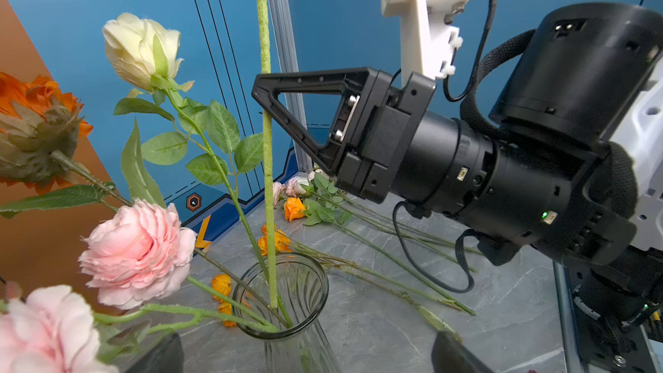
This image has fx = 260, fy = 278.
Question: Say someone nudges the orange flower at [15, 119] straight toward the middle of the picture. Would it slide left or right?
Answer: right

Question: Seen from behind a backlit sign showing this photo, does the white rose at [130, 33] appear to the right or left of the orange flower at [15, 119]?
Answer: left

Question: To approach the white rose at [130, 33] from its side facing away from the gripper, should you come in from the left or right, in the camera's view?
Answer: left

